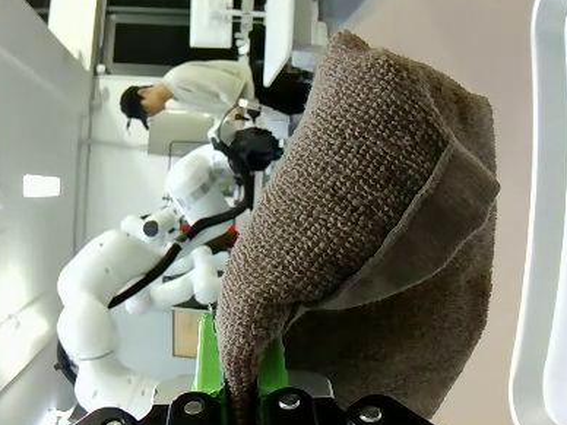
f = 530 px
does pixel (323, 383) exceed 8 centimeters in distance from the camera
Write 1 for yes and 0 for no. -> 1
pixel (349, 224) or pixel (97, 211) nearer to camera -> pixel (349, 224)
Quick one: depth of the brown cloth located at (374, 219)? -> ~11.8 centimeters
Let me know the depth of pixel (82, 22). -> ~489.6 centimeters
